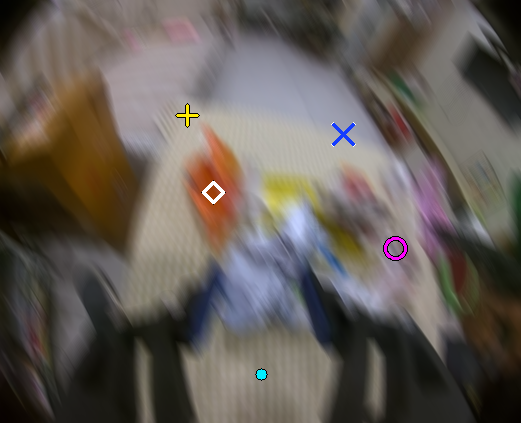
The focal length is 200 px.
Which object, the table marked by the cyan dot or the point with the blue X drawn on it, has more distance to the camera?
The point with the blue X drawn on it
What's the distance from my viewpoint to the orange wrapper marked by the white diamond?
0.177 m
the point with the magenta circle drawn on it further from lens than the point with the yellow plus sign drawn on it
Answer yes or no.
No
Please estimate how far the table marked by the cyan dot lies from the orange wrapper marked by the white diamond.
0.195 m
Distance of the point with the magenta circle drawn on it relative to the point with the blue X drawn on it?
1.222 m
